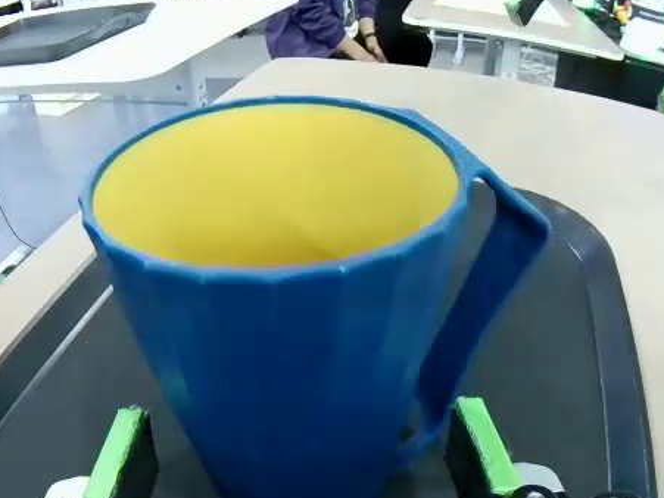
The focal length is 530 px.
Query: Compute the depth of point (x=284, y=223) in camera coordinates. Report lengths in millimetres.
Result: 141 mm.
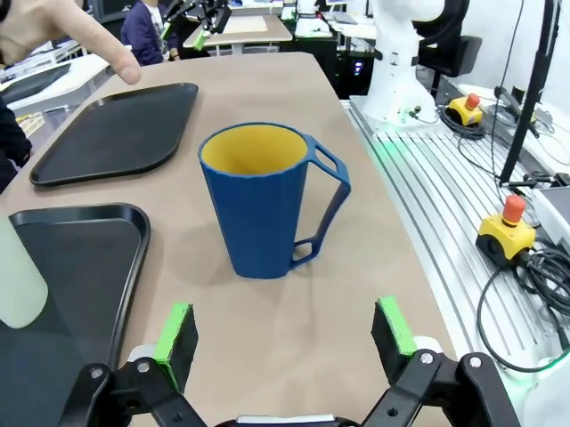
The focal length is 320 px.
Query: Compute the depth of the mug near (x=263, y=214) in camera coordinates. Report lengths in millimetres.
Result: 222 mm.
